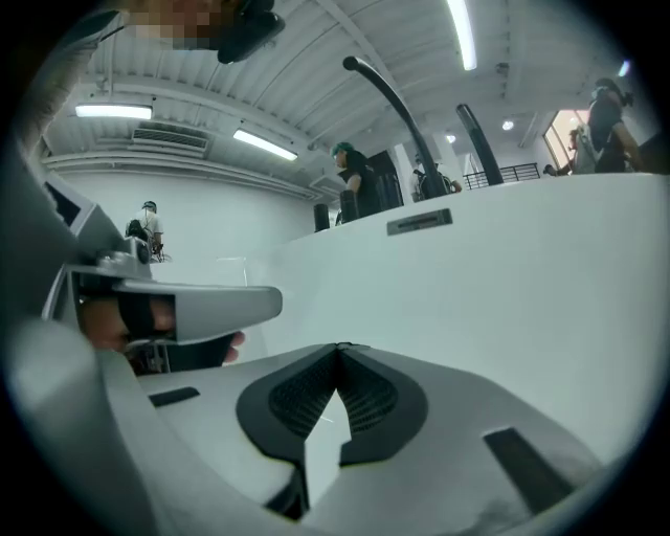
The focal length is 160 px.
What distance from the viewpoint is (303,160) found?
9.898 ft

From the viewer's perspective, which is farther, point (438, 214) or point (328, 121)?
point (328, 121)

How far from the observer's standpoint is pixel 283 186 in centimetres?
336.3

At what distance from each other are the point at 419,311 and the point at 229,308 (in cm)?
25.8

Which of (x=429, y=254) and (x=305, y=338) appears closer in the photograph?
(x=429, y=254)

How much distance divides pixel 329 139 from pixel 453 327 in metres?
3.431

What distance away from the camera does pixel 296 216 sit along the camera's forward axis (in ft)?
13.273

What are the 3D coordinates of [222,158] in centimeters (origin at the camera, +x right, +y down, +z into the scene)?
(-222.6, -211.2, 235.1)

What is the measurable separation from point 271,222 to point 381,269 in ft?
12.095

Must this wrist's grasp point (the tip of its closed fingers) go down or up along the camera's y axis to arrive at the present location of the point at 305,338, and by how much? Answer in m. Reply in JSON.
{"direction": "down", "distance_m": 0.151}

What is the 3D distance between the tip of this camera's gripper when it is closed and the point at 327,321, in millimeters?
273

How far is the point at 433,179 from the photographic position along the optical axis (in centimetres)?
24.7

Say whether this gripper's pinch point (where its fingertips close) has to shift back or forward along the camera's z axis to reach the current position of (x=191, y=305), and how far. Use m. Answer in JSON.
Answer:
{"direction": "back", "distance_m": 0.037}

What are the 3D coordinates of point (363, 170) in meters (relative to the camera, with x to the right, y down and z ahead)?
(0.201, -0.690, 1.027)

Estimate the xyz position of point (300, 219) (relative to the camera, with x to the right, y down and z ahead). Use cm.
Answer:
(-94.9, -127.1, 414.9)

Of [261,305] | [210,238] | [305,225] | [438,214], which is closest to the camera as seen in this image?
[261,305]

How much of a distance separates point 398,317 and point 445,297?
8.6 cm

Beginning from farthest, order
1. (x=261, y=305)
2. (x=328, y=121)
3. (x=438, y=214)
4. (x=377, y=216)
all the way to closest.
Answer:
1. (x=328, y=121)
2. (x=377, y=216)
3. (x=438, y=214)
4. (x=261, y=305)

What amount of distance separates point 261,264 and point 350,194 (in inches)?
17.63

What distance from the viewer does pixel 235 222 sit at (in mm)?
2810

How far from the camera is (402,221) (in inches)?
10.20

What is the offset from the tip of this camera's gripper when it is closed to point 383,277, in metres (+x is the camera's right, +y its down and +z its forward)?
(0.094, -0.031, 0.174)

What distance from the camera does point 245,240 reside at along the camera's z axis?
2.960 metres

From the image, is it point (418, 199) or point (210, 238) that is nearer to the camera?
point (418, 199)

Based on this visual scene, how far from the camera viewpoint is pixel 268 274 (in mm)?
553

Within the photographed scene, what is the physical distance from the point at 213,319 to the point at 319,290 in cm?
31.1

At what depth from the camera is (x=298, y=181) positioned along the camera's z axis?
3830mm
